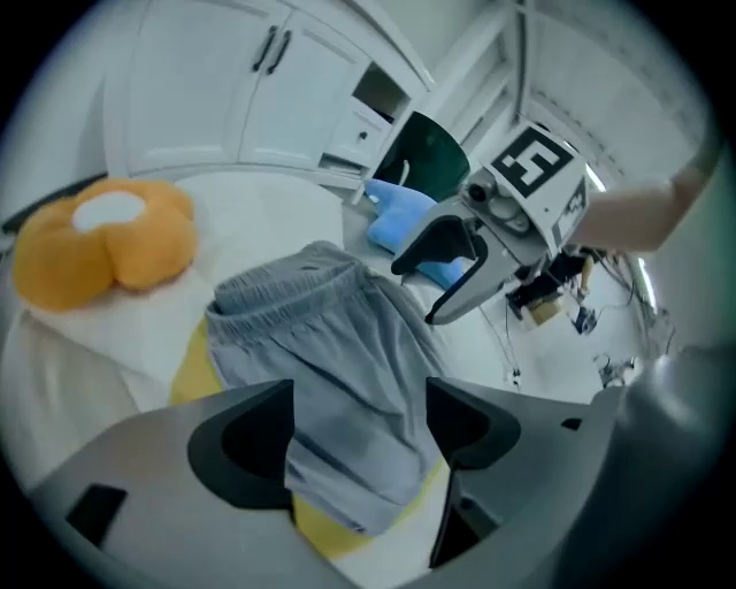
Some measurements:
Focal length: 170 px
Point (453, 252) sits twenty centimetres from the camera.
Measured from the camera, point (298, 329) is fifteen centimetres away.
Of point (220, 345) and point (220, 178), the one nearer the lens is point (220, 345).
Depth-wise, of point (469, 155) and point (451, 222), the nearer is point (451, 222).
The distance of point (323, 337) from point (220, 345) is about ten centimetres.
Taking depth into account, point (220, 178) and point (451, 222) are forty-nine centimetres apart.
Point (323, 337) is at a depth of sixteen centimetres.
